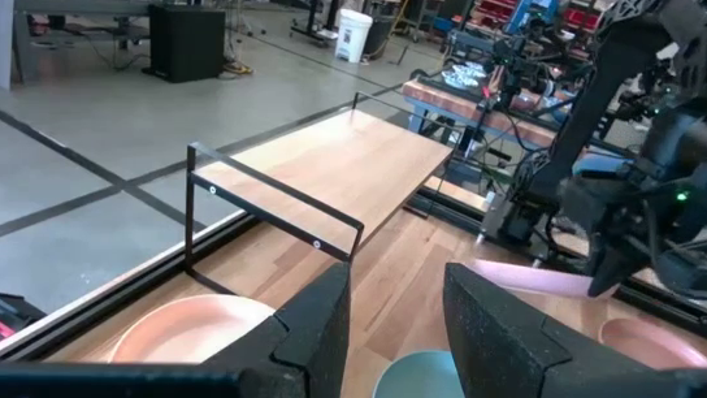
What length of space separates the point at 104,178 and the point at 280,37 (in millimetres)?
3927

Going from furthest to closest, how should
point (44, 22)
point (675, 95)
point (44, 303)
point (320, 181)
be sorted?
point (44, 22) → point (44, 303) → point (320, 181) → point (675, 95)

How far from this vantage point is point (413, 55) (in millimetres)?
5503

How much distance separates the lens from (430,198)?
85.8 centimetres

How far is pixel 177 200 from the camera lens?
217.1 centimetres

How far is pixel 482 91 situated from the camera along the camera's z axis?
1865 millimetres

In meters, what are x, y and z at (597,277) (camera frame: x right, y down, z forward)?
(0.263, 0.085, 0.443)

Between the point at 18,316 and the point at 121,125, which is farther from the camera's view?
the point at 121,125

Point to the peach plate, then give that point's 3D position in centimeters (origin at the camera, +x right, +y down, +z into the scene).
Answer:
(192, 329), at (-17.4, 14.2, 45.5)

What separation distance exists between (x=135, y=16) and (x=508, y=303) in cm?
400.7

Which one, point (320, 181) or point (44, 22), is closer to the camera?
point (320, 181)

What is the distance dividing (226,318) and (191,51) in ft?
11.695

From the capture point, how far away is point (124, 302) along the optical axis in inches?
18.02

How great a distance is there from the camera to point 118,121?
2770 millimetres

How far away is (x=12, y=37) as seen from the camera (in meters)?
2.736

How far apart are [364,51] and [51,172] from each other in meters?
4.075

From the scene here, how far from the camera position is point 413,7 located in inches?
205.45

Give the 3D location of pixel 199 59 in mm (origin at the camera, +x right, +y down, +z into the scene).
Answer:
(-1314, -1194, 3645)
